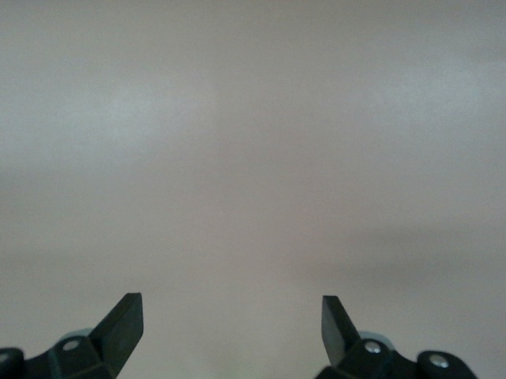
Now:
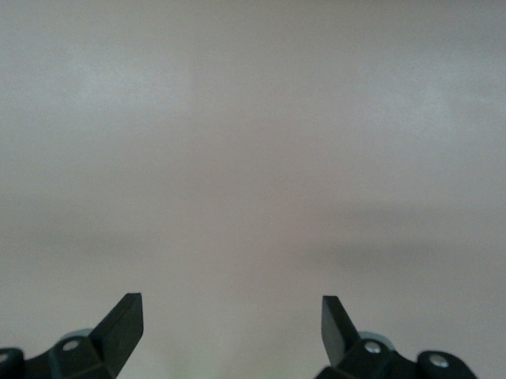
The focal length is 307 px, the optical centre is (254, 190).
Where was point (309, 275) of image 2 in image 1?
[349, 258]
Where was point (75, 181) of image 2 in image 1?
[112, 186]
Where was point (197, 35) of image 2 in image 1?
[216, 34]
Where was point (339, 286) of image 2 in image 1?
[381, 266]
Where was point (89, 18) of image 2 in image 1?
[116, 32]
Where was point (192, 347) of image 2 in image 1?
[237, 346]
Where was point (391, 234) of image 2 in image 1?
[429, 206]
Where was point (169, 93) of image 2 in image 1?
[195, 91]
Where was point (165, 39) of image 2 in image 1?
[187, 41]
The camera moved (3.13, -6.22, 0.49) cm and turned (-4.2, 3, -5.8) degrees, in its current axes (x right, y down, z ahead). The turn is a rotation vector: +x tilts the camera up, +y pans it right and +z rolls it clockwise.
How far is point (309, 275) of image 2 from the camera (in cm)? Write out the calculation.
Match in image 1: (349, 258)
Lens distortion: small
Corrected for the turn = (349, 258) rotated by (4.2, -3, 5.8) degrees = (324, 242)
Shift in y = 242 − 275 = -33 px
Pixels from centre = 242 − 190 = 52 px
Depth = (focal length × move down − pixels from centre × move ahead) / shift = (307 × (-6.22) − 52 × 0.49) / (-33) = (-1909.54 − 25.48) / (-33) = -1935.02 / (-33) = 58.6 cm
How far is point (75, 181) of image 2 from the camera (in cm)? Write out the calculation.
Match in image 1: (112, 186)
Lens distortion: small
Corrected for the turn = (112, 186) rotated by (4.2, -3, 5.8) degrees = (93, 147)
Shift in y = 147 − 181 = -34 px
Pixels from centre = 147 − 190 = -43 px
Depth = (focal length × move down − pixels from centre × move ahead) / shift = (307 × (-6.22) − (-43) × 0.49) / (-34) = (-1909.54 − (-21.07)) / (-34) = -1888.47 / (-34) = 55.5 cm
